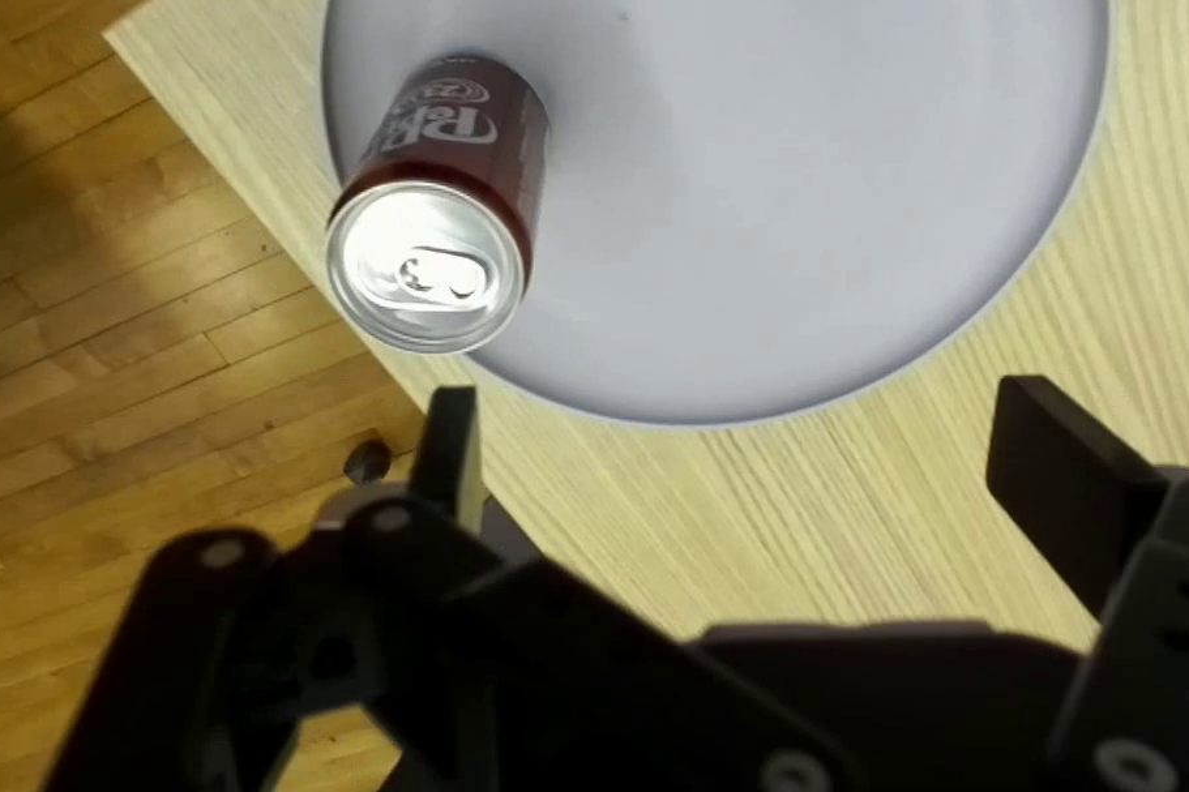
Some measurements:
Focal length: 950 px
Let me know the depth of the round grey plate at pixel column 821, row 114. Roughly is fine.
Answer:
34 centimetres, roughly.
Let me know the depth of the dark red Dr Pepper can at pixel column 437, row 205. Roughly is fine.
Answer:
24 centimetres, roughly.
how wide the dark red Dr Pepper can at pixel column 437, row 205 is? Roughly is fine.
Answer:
5 centimetres or so.
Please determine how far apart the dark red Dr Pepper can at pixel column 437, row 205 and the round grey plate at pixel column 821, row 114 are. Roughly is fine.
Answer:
They're about 16 centimetres apart.
